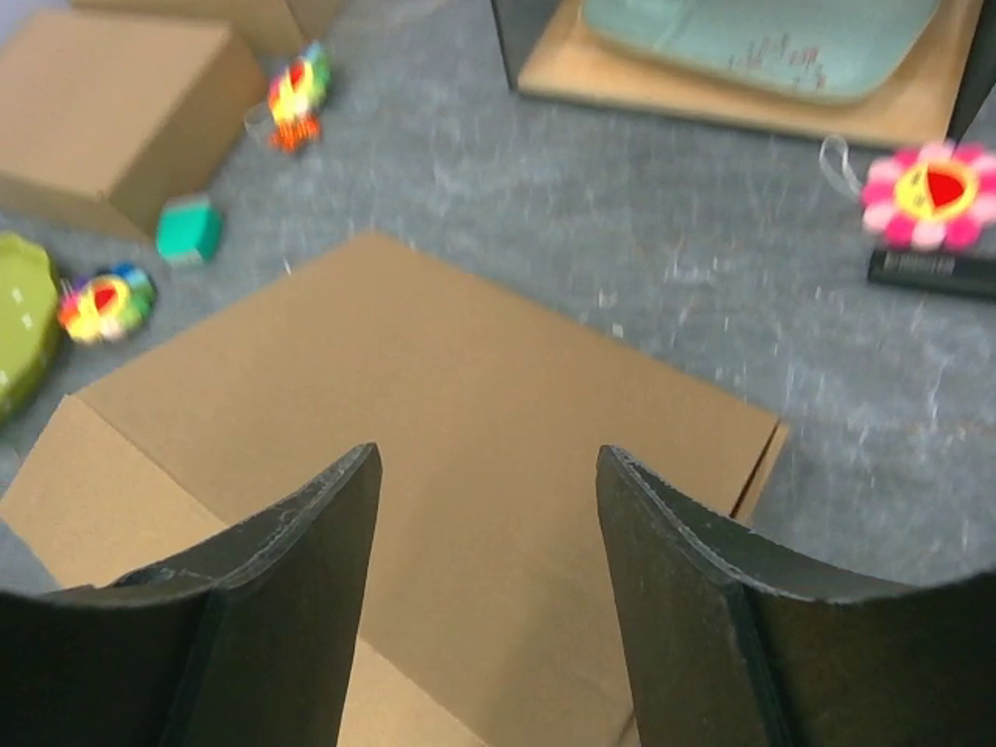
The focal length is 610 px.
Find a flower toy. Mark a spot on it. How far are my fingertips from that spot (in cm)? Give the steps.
Where the fingertips would meet: at (487, 460), depth ~ 14.9 cm
Flower toy: at (109, 304), depth ~ 45.5 cm
Ahead = object depth - fingertip depth = 45.5 - 14.9 = 30.6 cm
Right of the fingertips ~ -28.9 cm
Down from the fingertips ~ -7.4 cm
Total distance = sqrt(ahead**2 + right**2 + down**2) = sqrt(30.6**2 + (-28.9)**2 + (-7.4)**2) = 42.7 cm
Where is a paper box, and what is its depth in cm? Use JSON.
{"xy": [277, 27], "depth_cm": 53.6}
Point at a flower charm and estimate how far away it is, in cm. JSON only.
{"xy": [928, 198], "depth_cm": 34.2}
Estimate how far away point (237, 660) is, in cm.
6.8
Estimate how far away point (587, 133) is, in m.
0.44
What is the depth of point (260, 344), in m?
0.28
